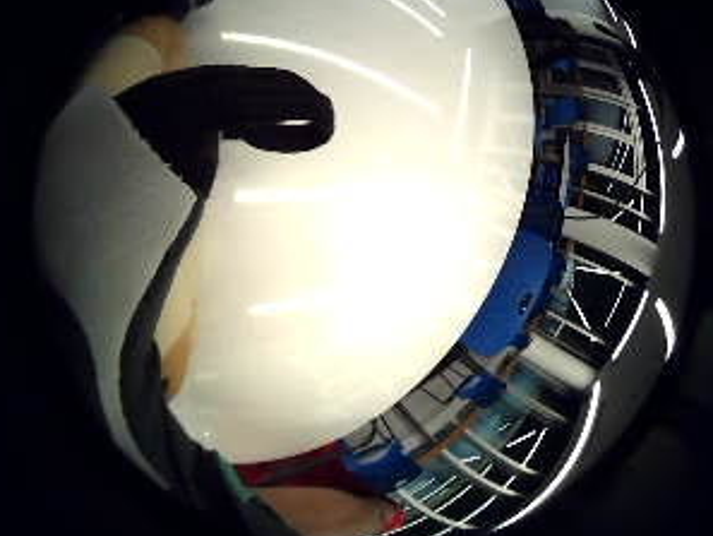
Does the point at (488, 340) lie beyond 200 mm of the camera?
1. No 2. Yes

2

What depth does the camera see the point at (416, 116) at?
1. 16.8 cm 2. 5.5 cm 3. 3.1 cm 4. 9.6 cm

2

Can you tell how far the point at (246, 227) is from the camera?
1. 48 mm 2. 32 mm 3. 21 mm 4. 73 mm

1

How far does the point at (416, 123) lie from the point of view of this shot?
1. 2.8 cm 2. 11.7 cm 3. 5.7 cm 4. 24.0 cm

3

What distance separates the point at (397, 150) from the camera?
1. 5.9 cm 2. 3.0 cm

1

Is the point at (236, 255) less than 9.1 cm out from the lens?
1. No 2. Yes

2

